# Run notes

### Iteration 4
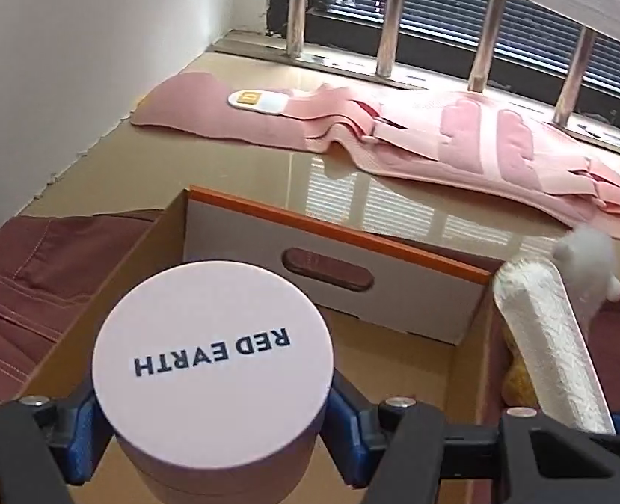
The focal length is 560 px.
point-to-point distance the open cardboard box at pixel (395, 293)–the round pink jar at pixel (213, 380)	29 centimeters
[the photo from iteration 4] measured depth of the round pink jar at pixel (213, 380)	11 centimeters

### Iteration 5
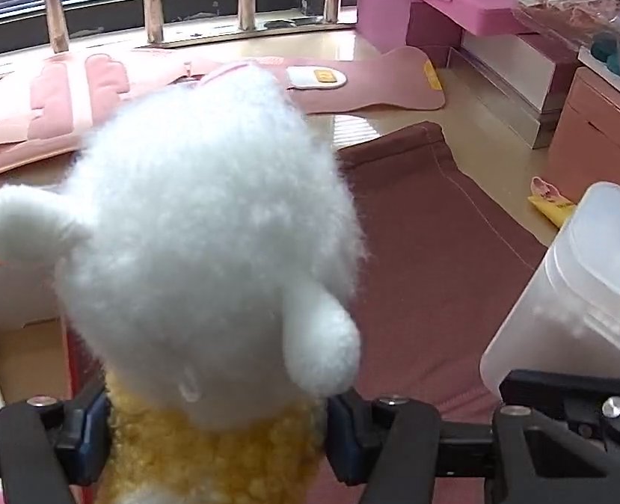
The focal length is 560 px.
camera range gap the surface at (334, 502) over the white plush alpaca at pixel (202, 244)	24 centimeters
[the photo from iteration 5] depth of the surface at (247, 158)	7 centimeters
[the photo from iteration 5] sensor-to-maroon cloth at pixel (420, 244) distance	47 centimeters
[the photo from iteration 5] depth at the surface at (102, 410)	11 centimeters
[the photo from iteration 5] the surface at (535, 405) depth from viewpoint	17 centimeters
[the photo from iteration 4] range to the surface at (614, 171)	64 centimeters
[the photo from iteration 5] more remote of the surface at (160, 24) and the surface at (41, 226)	the surface at (160, 24)
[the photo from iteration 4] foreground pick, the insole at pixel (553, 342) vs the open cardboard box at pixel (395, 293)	the insole
